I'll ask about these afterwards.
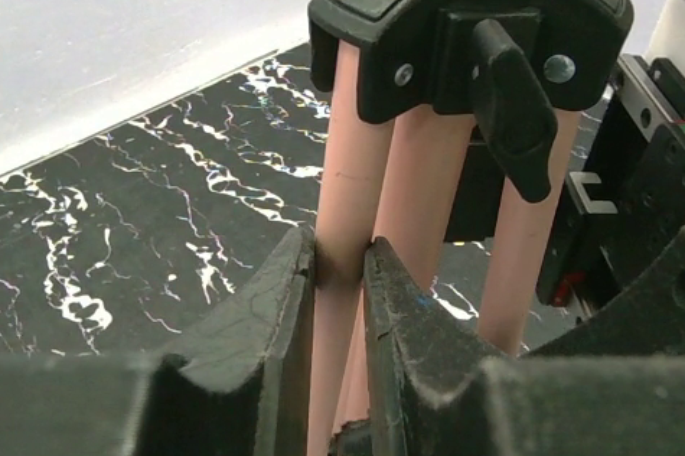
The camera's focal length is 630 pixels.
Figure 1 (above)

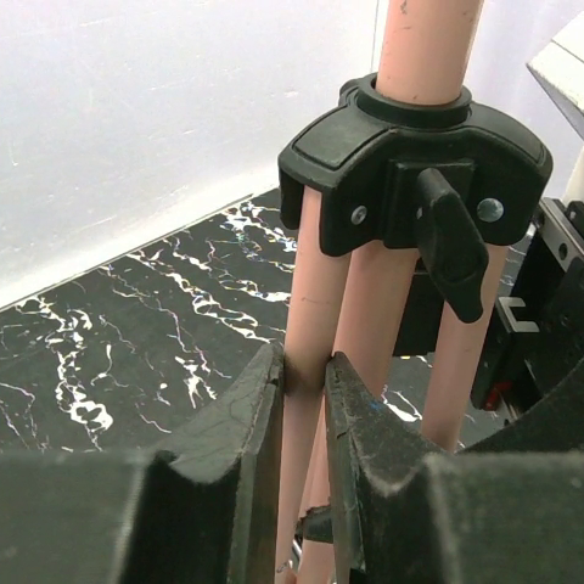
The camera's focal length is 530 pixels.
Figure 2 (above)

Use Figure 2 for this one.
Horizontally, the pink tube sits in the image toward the right.
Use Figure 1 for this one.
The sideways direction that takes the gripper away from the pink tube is left.
